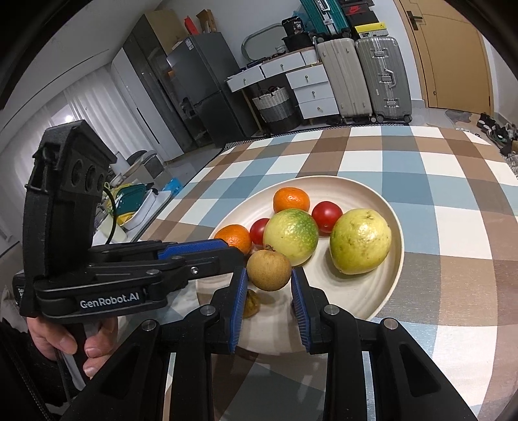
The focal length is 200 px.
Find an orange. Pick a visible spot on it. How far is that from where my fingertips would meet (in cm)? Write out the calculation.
Where the fingertips would meet: pixel (270, 279), depth ~ 12.9 cm
Orange: pixel (288, 198), depth ~ 20.7 cm
Ahead = object depth - fingertip depth = 20.7 - 12.9 = 7.8 cm
Right of the fingertips ~ 2.0 cm
Down from the fingertips ~ -6.4 cm
Straight-line distance = sqrt(ahead**2 + right**2 + down**2) = sqrt(7.8**2 + 2.0**2 + (-6.4)**2) = 10.3 cm
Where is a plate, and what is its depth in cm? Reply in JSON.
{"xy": [270, 332], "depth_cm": 14.1}
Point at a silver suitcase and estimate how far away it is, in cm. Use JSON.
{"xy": [356, 106], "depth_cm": 132.0}
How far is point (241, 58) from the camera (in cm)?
171.7
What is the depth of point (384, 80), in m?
1.006
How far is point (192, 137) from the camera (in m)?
2.589
